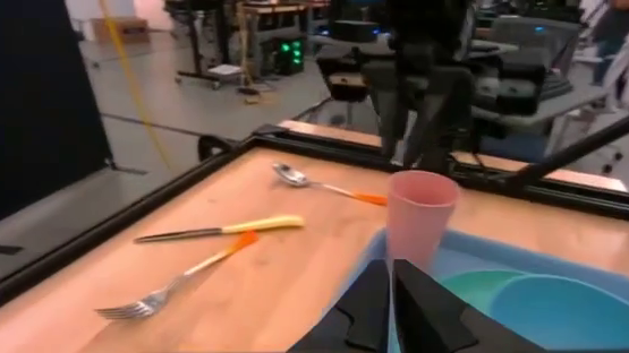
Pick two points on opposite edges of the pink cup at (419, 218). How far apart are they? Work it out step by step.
Physical size ≈ 6.7 cm
Opposite edges: (388, 208), (446, 227)
Size in the image = √((446 - 388)² + (227 - 208)²) = 61 px
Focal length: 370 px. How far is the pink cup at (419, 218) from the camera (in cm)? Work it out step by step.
Depth = focal length · physical size / size in the image = 370 · 6.7 / 61 = 40.6 cm
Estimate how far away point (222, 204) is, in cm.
56.1
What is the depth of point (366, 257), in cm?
43.5
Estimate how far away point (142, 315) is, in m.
0.369
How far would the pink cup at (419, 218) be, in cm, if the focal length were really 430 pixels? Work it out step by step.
Depth = focal length · physical size / size in the image = 430 · 6.7 / 61 = 47.2 cm
